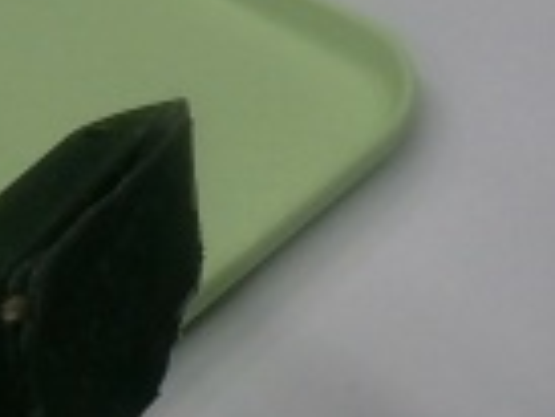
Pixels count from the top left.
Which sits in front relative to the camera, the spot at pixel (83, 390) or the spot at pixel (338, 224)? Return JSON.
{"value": "spot at pixel (83, 390)"}

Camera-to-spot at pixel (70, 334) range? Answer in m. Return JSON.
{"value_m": 0.074}

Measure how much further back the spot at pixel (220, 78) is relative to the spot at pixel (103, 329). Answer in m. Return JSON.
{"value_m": 0.170}

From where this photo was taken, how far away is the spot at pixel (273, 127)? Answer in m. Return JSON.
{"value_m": 0.235}

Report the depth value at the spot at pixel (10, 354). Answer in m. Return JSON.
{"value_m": 0.069}

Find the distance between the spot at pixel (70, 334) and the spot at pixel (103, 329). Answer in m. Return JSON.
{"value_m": 0.005}

